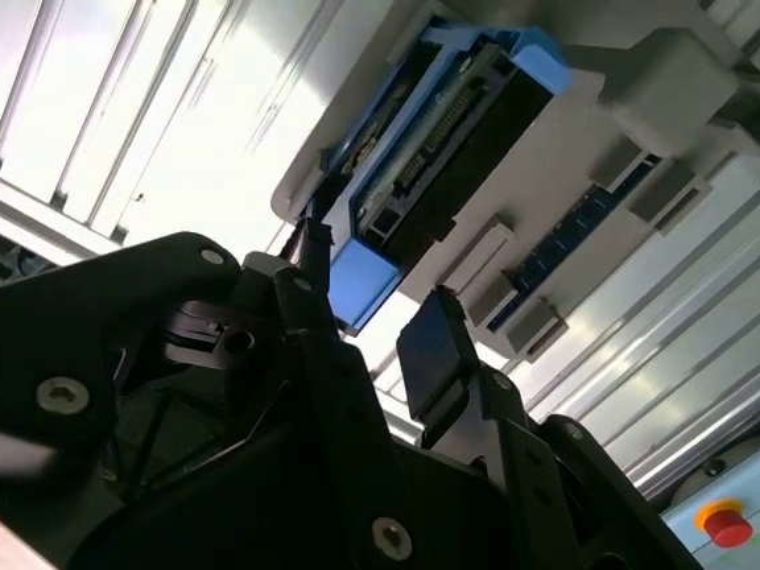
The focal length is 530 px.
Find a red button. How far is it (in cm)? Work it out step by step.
Location: (726, 527)
Edge pixels: (713, 539), (743, 518)
Size in pixels = √((743 − 713)² + (539 − 518)²) = 37 px
True size ≈ 2.8 cm
Distance from the camera = focal length × true size ÷ size in pixels = 530 × 2.8 ÷ 37 = 40.1 cm
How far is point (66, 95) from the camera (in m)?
0.292
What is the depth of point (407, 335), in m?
0.153
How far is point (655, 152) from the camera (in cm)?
17.0
